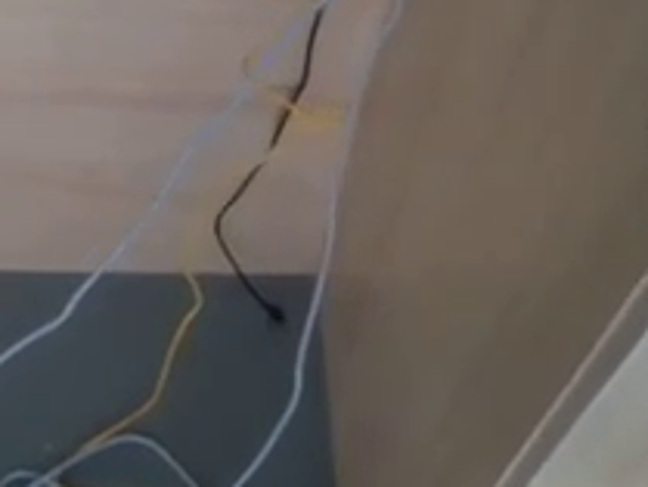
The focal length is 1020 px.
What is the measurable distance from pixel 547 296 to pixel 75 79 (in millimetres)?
556

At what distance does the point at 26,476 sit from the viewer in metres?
1.100

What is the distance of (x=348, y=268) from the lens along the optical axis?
110.1 cm

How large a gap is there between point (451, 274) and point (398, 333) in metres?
0.147

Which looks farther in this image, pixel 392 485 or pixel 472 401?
pixel 392 485

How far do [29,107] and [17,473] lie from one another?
39.6cm

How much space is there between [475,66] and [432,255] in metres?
0.167

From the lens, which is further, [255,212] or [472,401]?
[255,212]

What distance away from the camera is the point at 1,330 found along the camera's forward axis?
1.173 m

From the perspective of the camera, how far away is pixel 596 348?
22.26 inches

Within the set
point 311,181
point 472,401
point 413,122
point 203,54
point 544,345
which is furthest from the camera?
point 311,181

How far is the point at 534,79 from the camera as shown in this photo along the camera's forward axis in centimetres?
62.5

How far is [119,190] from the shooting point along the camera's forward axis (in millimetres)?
1131

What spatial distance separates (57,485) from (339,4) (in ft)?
1.929

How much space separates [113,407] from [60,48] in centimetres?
42.3

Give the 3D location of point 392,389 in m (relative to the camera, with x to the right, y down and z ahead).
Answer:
(0.056, 0.129, 0.943)

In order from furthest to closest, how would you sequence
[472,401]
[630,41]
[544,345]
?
1. [472,401]
2. [544,345]
3. [630,41]

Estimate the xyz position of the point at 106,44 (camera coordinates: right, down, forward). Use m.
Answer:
(-0.209, -0.188, 0.954)

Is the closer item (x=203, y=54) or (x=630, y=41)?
(x=630, y=41)

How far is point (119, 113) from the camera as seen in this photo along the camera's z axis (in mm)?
1028

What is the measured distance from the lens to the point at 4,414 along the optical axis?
1127 millimetres

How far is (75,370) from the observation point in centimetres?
116.5

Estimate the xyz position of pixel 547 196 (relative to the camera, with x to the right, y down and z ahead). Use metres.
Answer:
(0.125, -0.027, 0.613)
